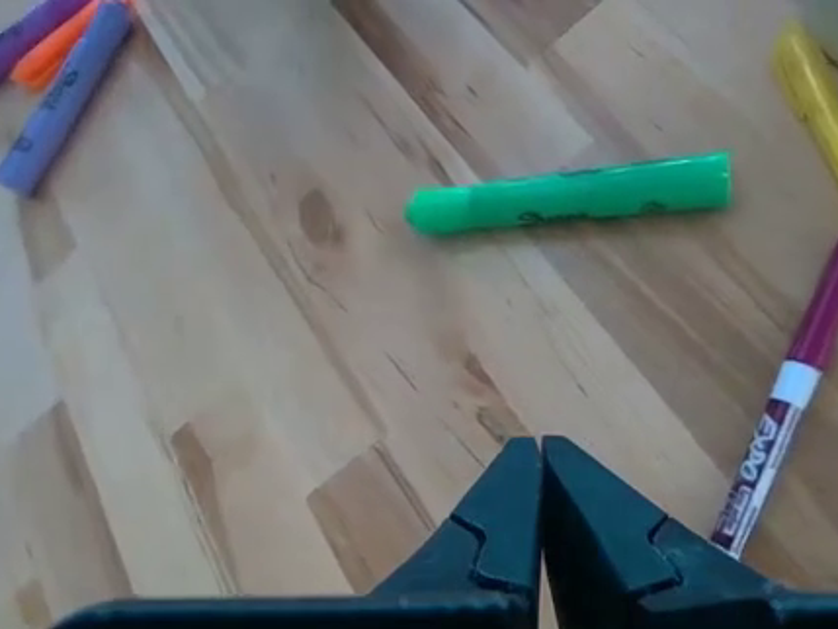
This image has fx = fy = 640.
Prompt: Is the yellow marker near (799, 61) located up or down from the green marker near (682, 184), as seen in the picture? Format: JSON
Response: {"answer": "up"}

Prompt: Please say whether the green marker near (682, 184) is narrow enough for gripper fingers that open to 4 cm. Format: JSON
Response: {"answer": true}

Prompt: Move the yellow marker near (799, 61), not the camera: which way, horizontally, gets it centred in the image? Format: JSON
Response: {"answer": "left"}

